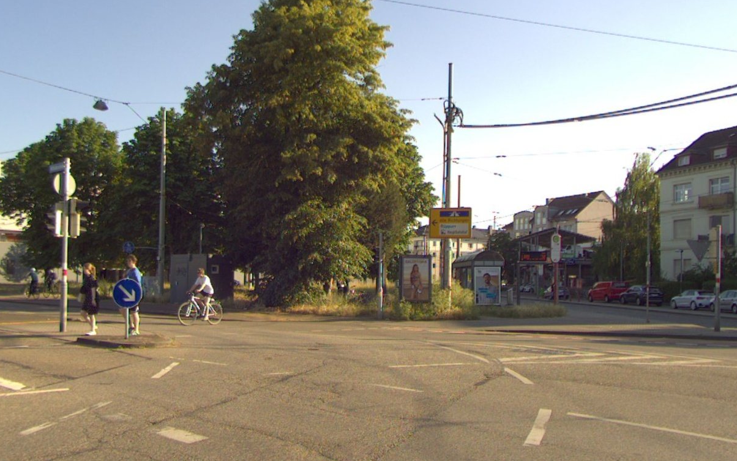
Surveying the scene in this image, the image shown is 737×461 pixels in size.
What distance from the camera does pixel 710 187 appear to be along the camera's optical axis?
63.9 meters

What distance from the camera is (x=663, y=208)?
67.1 m

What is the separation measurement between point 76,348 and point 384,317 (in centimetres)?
1492

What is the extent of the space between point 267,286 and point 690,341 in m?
18.0

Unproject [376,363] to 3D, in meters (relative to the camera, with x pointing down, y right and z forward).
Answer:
(1.95, 0.10, 9.17)

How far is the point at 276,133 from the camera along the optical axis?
29.0 m

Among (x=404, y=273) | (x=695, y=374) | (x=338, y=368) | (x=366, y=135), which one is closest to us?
(x=338, y=368)

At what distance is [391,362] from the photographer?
9.12 m

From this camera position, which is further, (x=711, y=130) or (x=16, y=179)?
(x=711, y=130)

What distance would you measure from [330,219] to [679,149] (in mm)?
50964

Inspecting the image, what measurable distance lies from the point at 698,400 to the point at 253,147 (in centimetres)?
2298

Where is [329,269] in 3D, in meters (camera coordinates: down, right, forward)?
(1.77, -1.92, 28.30)

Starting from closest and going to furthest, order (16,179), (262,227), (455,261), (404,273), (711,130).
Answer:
(404,273), (262,227), (455,261), (16,179), (711,130)

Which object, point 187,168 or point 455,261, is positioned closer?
point 455,261

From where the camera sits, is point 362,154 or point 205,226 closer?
point 362,154

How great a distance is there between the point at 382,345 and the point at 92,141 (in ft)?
135

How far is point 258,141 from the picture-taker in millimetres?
26994

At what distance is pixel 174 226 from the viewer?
44458mm

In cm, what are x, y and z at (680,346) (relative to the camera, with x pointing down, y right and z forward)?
(247, 682, 1405)

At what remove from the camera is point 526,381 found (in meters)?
8.05

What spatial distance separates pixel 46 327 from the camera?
14.0m

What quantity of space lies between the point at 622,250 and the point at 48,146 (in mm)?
60265

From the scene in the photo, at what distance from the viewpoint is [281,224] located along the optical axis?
2681cm
